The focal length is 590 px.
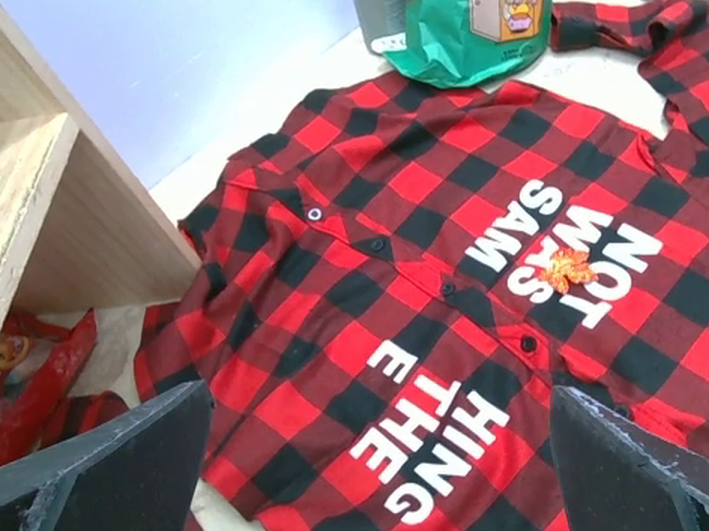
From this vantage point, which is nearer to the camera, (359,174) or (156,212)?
(156,212)

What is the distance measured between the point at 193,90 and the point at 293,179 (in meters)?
0.162

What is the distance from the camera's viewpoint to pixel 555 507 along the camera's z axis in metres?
0.372

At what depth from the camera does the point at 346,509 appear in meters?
0.402

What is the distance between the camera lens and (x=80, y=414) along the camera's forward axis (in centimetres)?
49.9

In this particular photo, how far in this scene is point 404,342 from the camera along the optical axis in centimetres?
47.1

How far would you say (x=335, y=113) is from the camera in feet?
2.127

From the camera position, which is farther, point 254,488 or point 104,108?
point 104,108

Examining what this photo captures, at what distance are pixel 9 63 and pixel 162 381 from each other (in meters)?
0.245

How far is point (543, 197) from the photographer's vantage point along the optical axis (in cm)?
52.1

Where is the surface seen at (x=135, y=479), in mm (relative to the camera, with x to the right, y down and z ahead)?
(-40, 40, 109)

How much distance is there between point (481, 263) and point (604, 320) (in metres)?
0.111

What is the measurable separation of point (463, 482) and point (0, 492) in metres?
0.354

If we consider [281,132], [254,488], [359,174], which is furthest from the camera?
[281,132]

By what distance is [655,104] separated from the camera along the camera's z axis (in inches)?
22.00

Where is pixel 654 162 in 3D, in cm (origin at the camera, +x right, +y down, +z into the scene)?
(27.2, -9.4, 51.3)

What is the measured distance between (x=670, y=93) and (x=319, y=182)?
1.168 feet

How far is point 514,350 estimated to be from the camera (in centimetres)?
44.0

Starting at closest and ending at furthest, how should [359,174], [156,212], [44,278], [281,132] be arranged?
[156,212] → [44,278] → [359,174] → [281,132]

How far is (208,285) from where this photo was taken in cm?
51.6

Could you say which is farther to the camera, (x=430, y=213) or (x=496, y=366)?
(x=430, y=213)

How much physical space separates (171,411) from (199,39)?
0.567 m

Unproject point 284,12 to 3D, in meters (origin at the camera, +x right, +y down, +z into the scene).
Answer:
(-0.075, -0.277, 0.668)
